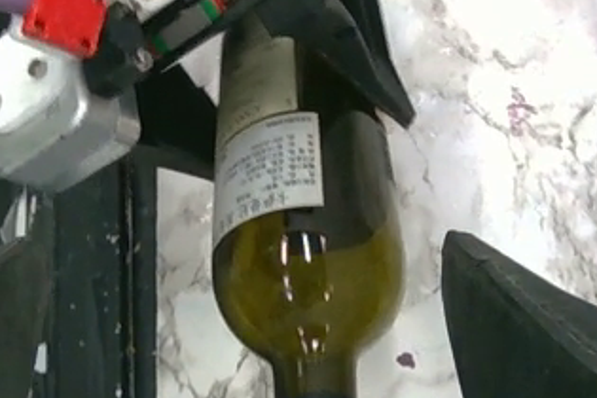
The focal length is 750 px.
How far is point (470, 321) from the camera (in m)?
0.13
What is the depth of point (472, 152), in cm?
40.5
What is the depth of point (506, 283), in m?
0.11
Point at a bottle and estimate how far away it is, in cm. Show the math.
Pixel: (309, 253)
Edges: (220, 310), (397, 310)
Apparent span = 397 - 220 = 177 px
Physical span ≈ 6.3 cm
Depth = focal length · physical span / apparent span = 750 · 6.3 / 177 = 26.7 cm
